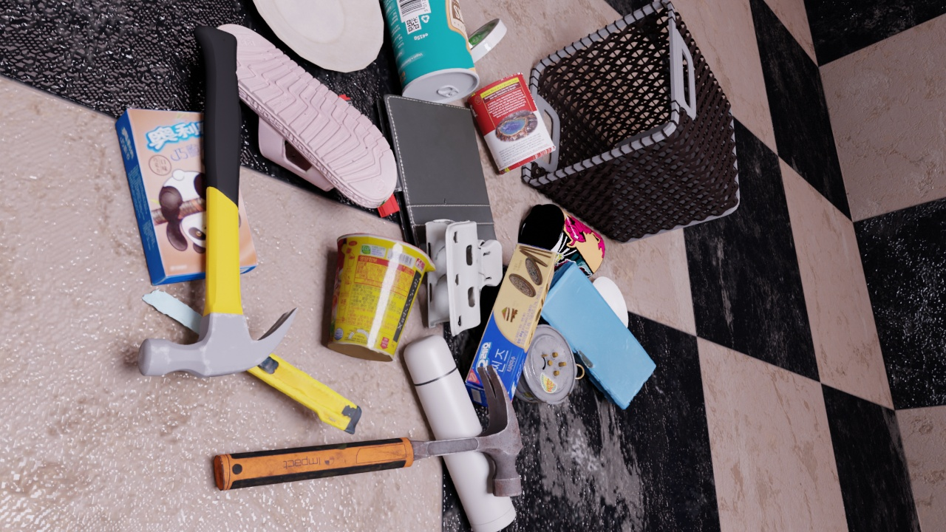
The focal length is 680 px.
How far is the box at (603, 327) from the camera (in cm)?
97.4
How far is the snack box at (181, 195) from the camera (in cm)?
60.7
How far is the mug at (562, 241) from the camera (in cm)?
98.7
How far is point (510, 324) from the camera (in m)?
0.81
